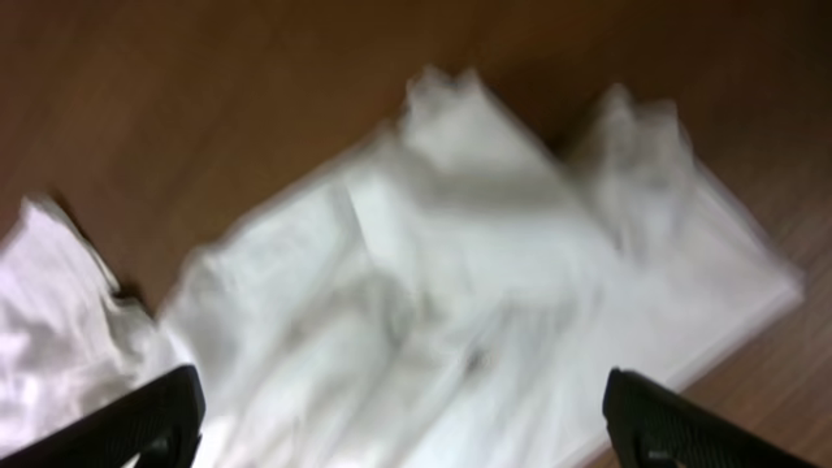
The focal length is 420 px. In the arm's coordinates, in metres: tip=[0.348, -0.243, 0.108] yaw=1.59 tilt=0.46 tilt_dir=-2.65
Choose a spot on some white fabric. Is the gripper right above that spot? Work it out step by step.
White fabric: pixel (411, 312)
Where the gripper would land: (464, 297)
Error right in the image ≈ -0.027 m
Error up in the image ≈ -0.008 m
Image right, in the arm's axes = (cos(yaw), sin(yaw)) = (cos(1.59), sin(1.59)) = (-0.019, 1.000)
Image up, in the arm's axes = (-sin(yaw), cos(yaw)) = (-1.000, -0.019)
Move = error right · image right + error up · image up = -0.027 · (-0.019, 1.000) + (-0.008) · (-1.000, -0.019) = (0.009, -0.027) m
New position = tip + move = (0.348, -0.243) + (0.009, -0.027) = (0.357, -0.270) m
Length of the move = √(0.009² + (-0.027)²) = 0.028 m
Lined up (within 0.02 m)? 0.028 ≥ 0.02, so no
